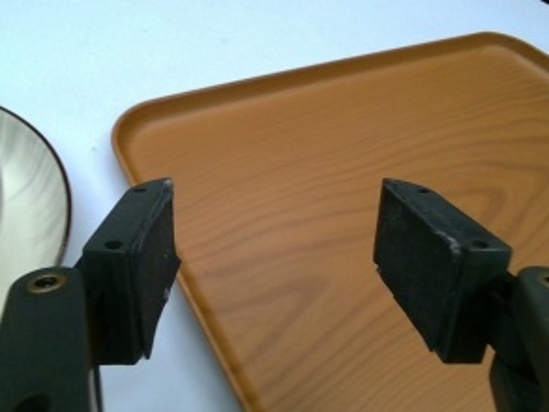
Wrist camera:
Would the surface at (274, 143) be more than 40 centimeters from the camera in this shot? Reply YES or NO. NO
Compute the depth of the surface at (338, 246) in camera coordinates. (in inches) 8.1 inches
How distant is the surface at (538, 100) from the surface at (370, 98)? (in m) 0.152 meters
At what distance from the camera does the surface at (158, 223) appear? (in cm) 8.8 centimeters
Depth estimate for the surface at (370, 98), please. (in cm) 29.5 centimeters
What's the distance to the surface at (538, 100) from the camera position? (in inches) 13.4 inches
